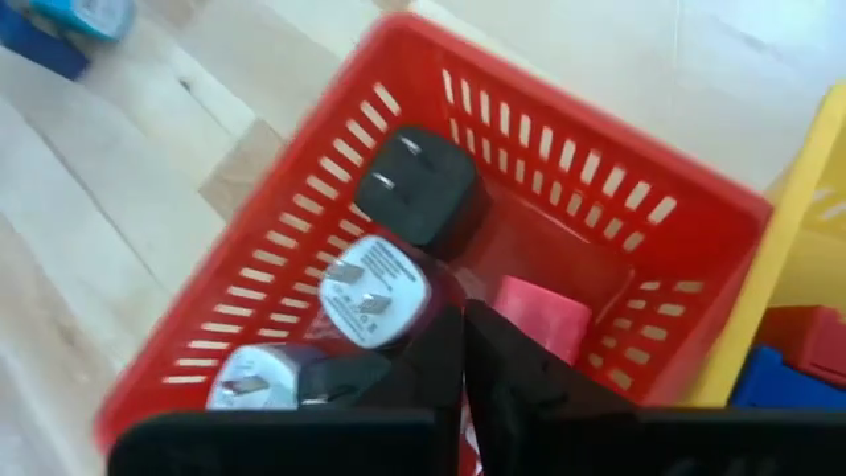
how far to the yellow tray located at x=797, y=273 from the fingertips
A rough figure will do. 11cm
